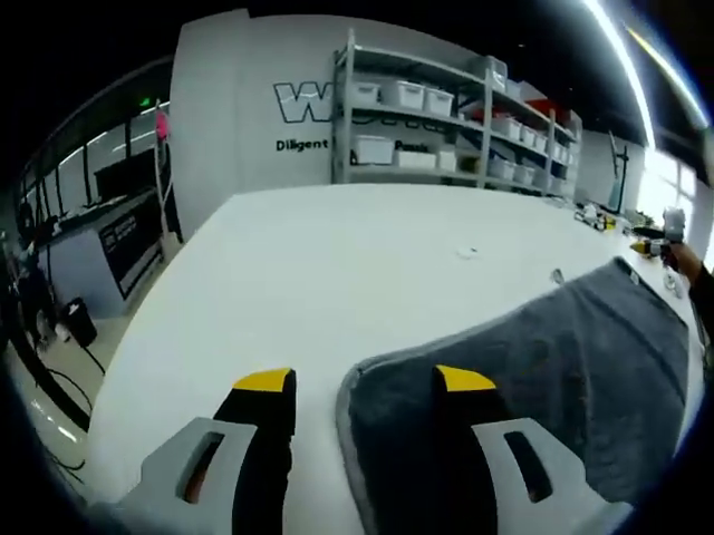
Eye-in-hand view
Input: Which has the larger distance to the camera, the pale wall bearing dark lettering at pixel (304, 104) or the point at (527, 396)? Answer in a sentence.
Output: Of the pale wall bearing dark lettering at pixel (304, 104) and the point at (527, 396), the more distant from the viewpoint is the pale wall bearing dark lettering at pixel (304, 104).
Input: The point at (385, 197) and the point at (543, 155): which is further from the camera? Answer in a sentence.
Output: Between the point at (543, 155) and the point at (385, 197), the one that lies farther from the camera is the point at (543, 155).
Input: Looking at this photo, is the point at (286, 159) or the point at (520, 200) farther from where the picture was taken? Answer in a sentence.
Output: Between the point at (520, 200) and the point at (286, 159), the one that lies farther from the camera is the point at (286, 159).
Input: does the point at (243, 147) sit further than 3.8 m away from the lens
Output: no
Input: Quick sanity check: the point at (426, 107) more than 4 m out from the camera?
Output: no
